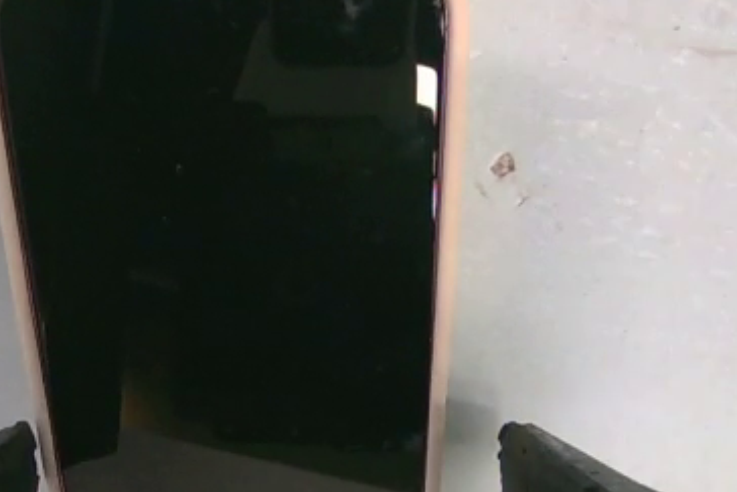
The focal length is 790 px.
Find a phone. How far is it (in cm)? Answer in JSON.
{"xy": [223, 98], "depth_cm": 12.3}
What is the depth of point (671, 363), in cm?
14.7
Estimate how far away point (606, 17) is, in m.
0.125
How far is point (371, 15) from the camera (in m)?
0.118
